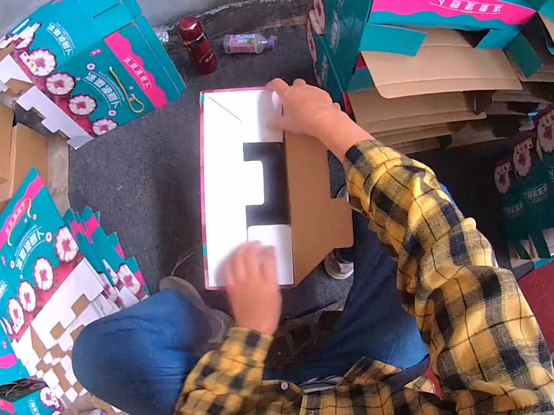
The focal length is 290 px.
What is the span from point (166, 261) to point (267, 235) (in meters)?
0.483

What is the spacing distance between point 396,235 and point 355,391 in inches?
7.72

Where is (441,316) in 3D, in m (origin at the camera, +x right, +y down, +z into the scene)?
(0.147, 0.096, 0.215)

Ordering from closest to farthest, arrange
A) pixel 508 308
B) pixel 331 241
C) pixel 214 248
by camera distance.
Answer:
pixel 508 308
pixel 331 241
pixel 214 248

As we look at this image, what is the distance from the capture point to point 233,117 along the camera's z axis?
45.5 cm

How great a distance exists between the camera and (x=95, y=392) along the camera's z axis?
1.014 ft

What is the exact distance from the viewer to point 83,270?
0.612 meters

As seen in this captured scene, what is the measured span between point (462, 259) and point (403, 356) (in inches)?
9.06

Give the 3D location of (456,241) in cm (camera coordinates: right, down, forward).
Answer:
(16.3, 3.0, 22.5)

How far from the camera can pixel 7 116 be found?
72.4 cm

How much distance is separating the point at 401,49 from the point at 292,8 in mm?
646

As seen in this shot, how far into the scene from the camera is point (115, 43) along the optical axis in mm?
596

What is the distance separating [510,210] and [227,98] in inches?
35.29

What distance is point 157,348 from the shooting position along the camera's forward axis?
407mm

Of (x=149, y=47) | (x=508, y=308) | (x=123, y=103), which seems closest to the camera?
(x=508, y=308)

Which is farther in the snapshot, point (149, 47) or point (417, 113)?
point (149, 47)

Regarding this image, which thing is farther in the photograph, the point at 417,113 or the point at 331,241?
the point at 417,113

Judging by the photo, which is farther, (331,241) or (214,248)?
(214,248)

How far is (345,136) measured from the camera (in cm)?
33.5

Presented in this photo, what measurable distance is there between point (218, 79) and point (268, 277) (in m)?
0.746

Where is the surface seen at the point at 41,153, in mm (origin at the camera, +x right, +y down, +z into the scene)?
(-959, -227, 889)

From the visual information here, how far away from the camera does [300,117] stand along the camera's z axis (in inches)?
14.54

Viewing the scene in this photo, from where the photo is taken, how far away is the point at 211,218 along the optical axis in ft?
1.462
